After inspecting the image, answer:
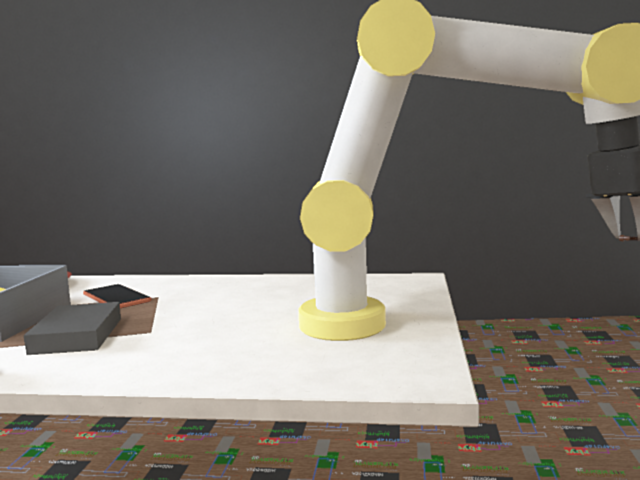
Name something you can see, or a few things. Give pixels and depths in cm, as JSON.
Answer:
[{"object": "phone", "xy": [117, 295], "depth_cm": 114.9}]

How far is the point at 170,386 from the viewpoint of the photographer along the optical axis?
29.32 inches

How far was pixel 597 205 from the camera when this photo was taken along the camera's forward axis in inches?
35.17

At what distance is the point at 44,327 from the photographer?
89.6 cm

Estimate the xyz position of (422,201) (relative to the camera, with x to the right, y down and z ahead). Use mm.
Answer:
(577, -217, 3429)

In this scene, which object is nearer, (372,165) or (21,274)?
(372,165)

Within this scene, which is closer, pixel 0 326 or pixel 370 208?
pixel 370 208

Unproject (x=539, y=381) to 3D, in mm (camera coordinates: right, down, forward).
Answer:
(967, 623, 2680)

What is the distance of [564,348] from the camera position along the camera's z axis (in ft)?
10.016

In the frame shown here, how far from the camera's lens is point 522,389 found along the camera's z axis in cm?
260.7

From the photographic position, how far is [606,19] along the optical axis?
3.222 metres

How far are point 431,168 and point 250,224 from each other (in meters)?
1.070

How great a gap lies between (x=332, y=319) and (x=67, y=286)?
0.541 meters

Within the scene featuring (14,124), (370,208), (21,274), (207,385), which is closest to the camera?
(207,385)

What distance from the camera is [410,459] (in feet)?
6.880

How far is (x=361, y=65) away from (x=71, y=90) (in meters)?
2.971

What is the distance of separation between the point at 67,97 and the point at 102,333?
2864mm

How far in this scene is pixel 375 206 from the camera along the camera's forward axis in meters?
3.443
